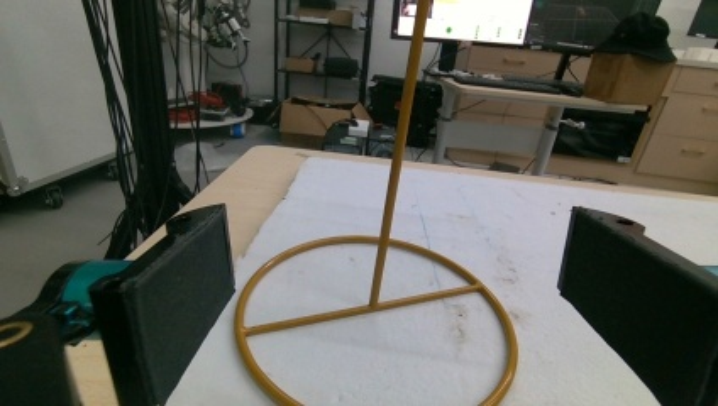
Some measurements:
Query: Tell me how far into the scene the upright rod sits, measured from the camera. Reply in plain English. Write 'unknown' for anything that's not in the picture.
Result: I'd estimate 0.2 m.
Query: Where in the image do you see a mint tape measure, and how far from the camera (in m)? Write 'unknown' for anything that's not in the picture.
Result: unknown
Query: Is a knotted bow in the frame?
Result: No
